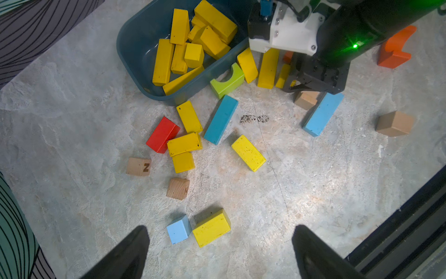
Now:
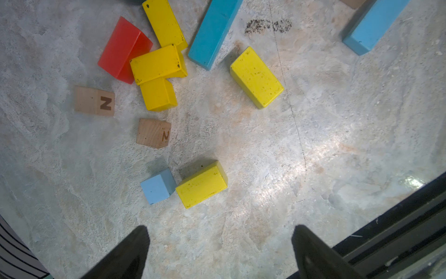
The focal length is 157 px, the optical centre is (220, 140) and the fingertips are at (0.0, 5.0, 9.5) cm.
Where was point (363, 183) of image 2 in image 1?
[332, 226]
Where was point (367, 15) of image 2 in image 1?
[313, 116]
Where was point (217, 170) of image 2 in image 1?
[223, 216]
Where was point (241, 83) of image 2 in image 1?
[238, 155]
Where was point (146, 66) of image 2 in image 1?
[177, 145]
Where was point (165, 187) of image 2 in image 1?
[185, 230]
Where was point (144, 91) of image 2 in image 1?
[175, 160]
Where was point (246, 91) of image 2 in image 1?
[242, 159]
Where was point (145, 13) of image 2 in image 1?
[177, 111]
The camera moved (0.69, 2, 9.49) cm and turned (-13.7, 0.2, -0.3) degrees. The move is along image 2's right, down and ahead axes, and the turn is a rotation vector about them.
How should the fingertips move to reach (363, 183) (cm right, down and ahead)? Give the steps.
Same point in image 1: (332, 226)
Lens distortion: small
With the camera's turn undone = (332, 226) rotated by (13.7, -0.2, 0.3) degrees = (321, 182)
Parallax in x = 321 - 363 = -42 px
Pixels from centre = 321 - 220 = 101 px
Depth = (focal length * move right - pixels from centre * move ahead) / parallax = (157 * 0.69 - 101 * 9.49) / (-42) = (108.33 - 958.49) / (-42) = -850.16 / (-42) = 20.2 cm
Right of the camera ≈ 18.6 cm
Down from the camera ≈ 5.2 cm
Offset = (right, down, depth) - fingertips = (18.6, 5.2, 20.2) - (0.0, 5.0, 9.5) = (18.6, 0.2, 10.7) cm
Between the fingers? no
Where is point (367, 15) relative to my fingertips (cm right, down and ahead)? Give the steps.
Same point in image 1: (313, 116)
Lens distortion: small, but non-square pixels can throw off triangulation
Depth ≈ 16.9 cm
Right of the camera ≈ 15.9 cm
Down from the camera ≈ -12.7 cm
Offset = (right, down, depth) - fingertips = (15.9, -12.7, 16.9) - (0.0, 5.0, 9.5) = (15.9, -17.7, 7.4) cm
Between the fingers? no
